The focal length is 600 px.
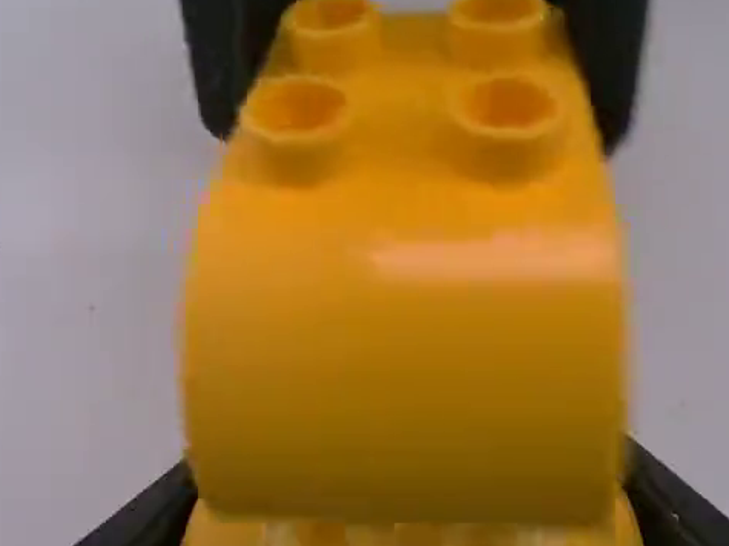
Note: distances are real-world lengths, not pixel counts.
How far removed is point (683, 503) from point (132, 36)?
0.669ft

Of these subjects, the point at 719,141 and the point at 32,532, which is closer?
the point at 32,532

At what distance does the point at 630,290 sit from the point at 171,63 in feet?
0.493

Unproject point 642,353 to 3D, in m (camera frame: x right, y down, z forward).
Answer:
(0.056, 0.016, 0.117)

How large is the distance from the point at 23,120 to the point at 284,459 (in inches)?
6.58

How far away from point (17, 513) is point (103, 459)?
0.016 metres

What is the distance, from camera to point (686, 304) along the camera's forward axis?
12.3 cm

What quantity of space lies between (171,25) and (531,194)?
0.625 ft

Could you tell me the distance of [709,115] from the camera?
0.513 ft

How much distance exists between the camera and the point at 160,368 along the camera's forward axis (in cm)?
12.5

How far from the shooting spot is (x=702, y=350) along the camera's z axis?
0.382 ft

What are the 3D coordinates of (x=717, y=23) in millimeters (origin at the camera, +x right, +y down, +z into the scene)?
(113, -80, 181)

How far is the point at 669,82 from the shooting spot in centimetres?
16.6

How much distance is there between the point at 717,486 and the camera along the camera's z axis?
3.98 inches

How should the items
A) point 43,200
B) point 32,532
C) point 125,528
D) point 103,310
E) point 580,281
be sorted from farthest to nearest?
point 43,200, point 103,310, point 32,532, point 125,528, point 580,281

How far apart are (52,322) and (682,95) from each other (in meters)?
0.171

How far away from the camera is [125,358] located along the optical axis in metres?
0.128

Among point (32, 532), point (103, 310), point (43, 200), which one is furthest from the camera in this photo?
point (43, 200)

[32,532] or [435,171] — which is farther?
[32,532]

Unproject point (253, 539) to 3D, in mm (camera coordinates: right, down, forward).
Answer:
(-12, 30, 69)

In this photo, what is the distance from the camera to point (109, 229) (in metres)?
0.149

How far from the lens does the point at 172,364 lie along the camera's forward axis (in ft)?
0.412

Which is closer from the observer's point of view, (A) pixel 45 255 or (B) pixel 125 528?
(B) pixel 125 528
